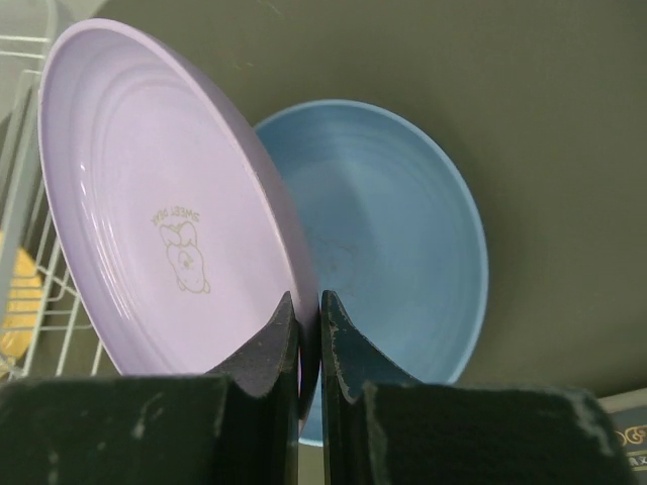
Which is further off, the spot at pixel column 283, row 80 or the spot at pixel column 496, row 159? the spot at pixel column 283, row 80
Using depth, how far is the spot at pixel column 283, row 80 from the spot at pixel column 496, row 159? 161 mm
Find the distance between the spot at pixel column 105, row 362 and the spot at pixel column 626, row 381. 381 mm
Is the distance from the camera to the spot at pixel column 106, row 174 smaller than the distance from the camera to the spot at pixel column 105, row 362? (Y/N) Y
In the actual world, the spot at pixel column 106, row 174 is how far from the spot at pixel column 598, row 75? 251 mm
